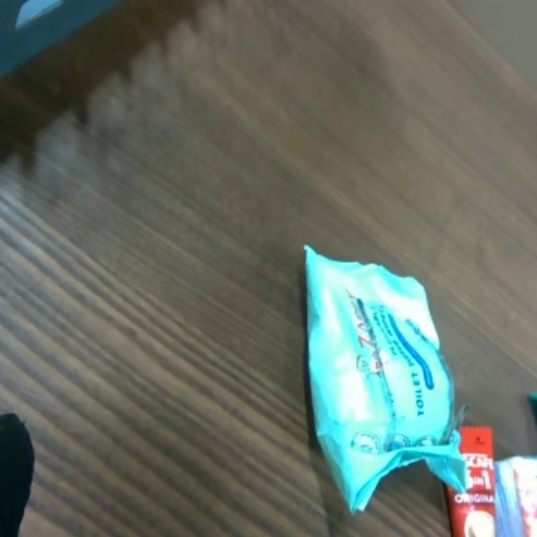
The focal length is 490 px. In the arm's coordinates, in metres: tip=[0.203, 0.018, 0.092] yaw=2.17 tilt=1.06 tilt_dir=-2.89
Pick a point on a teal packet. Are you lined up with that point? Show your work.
Teal packet: at (382, 382)
Spot straight below the gripper: (146, 483)
Error right in the picture ~ 0.083 m
Error up in the picture ~ 0.042 m
Picture right, in the arm's axes = (cos(yaw), sin(yaw)) = (cos(2.17), sin(2.17)) = (-0.564, 0.826)
Picture up, in the arm's axes = (-sin(yaw), cos(yaw)) = (-0.826, -0.564)
Move = error right * picture right + error up * picture up = 0.083 * (-0.564, 0.826) + 0.042 * (-0.826, -0.564) = (-0.082, 0.045) m
Goal = tip + move = (0.203, 0.018) + (-0.082, 0.045) = (0.121, 0.063) m
Length of the move = sqrt((-0.082)**2 + 0.045**2) = 0.094 m
Lined up (within 0.02 m)? 0.094 >= 0.02, so no
